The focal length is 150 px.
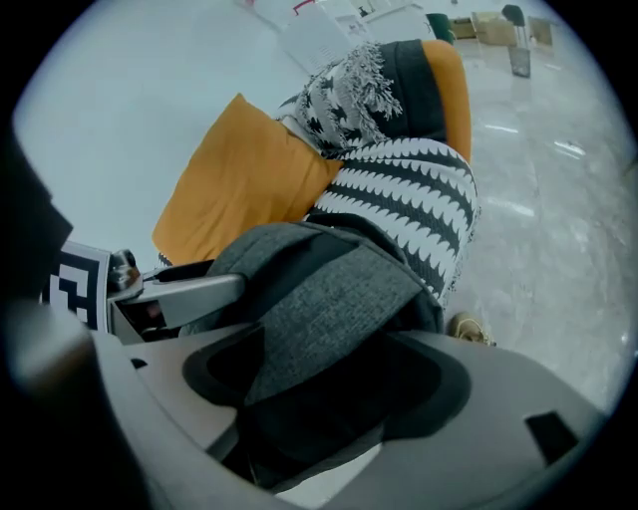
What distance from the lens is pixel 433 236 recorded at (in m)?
0.168

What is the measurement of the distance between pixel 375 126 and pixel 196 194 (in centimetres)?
40.9

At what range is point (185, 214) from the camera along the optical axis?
0.961ft

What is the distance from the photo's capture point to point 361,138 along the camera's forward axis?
275 millimetres

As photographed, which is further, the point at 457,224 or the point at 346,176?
the point at 346,176

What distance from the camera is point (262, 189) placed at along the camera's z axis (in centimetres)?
27.7

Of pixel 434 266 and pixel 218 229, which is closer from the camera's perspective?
pixel 434 266

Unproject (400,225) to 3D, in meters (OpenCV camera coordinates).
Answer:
(0.112, -0.037, 0.192)

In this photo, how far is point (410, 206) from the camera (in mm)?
192

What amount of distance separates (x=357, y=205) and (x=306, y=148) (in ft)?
0.569

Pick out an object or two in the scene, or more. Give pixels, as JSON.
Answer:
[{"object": "grey strap", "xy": [335, 295]}, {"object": "shoe", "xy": [469, 327]}]

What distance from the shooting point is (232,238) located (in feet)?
0.987

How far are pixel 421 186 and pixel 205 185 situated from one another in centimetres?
42.5

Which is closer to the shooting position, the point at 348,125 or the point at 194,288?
the point at 194,288

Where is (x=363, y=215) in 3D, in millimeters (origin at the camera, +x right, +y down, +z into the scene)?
(70, -58, 230)

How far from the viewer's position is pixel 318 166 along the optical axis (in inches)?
11.29

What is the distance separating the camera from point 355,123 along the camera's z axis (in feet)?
0.768

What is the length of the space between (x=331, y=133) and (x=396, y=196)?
0.705 feet
